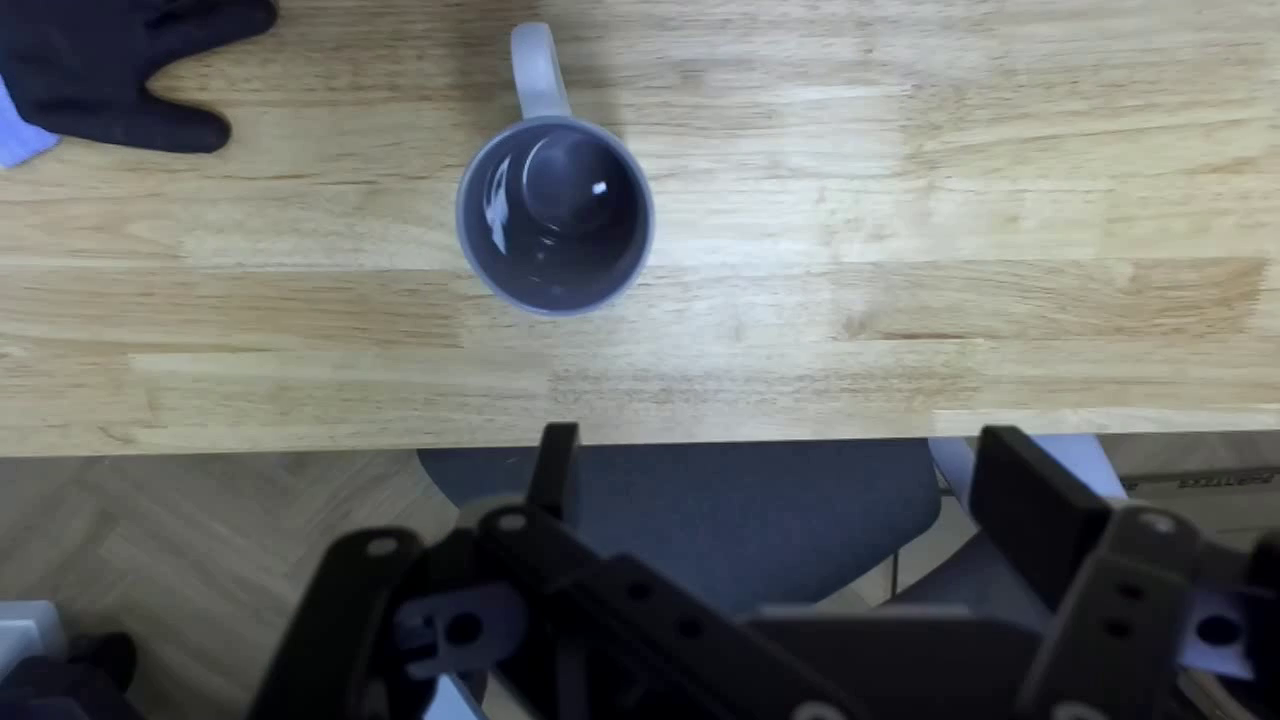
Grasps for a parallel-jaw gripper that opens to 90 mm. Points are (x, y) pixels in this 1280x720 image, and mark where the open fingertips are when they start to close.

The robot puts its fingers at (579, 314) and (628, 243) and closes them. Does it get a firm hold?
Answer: No

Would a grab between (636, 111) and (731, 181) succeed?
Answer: No

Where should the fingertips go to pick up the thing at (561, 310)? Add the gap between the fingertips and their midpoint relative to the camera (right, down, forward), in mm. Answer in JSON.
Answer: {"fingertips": [[450, 230], [598, 96]], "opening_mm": 90, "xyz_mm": [-54, -88, 326]}

